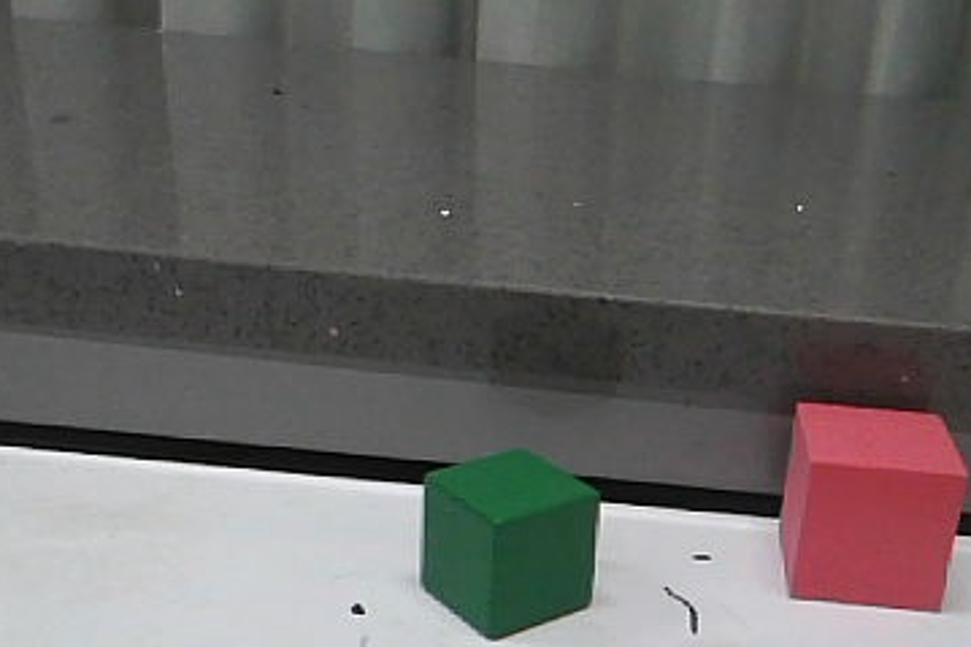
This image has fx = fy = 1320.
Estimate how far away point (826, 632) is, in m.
0.501
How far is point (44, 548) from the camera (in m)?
0.515
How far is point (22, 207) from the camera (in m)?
0.603
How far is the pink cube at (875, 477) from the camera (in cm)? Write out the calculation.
True size ≈ 7.9 cm
Endpoints: (863, 601), (883, 410)
Size in the image = √((883 − 863)² + (601 − 410)²) = 192 px
Distance = focal length × true size ÷ size in the image = 1320 × 7.9 ÷ 192 = 54.3 cm
